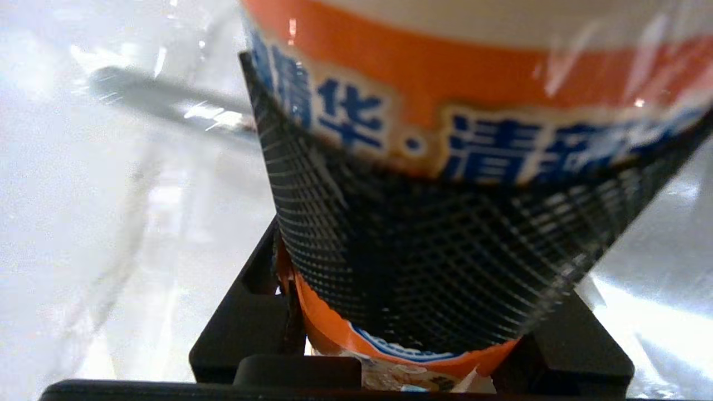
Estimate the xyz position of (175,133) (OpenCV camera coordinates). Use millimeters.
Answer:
(-201, -80, 397)

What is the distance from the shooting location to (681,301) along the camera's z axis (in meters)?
0.419

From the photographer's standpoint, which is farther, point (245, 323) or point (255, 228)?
point (255, 228)

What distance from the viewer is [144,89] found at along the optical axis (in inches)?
14.56

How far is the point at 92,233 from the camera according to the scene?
381 mm

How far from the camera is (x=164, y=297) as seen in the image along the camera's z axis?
425mm

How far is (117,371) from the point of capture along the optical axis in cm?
41.5

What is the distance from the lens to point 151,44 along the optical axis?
0.362 m

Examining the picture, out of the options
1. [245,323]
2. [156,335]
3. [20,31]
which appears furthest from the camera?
[156,335]

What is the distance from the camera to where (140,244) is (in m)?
0.404

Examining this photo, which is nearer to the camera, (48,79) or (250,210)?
(48,79)

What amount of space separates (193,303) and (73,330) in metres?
0.122

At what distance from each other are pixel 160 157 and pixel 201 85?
0.092 m

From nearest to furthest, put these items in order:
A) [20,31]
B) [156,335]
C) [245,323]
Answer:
[245,323] < [20,31] < [156,335]

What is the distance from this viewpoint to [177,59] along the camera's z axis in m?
0.379

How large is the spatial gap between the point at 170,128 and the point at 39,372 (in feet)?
0.985

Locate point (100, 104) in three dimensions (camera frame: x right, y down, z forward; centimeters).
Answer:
(-25.5, -10.0, 35.5)

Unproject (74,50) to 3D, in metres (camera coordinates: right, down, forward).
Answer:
(-0.262, -0.143, 0.332)

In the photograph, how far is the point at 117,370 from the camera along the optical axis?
0.415 meters

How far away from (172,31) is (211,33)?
3.9cm

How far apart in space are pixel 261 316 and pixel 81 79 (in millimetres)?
381

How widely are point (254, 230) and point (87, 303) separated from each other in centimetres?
19.4
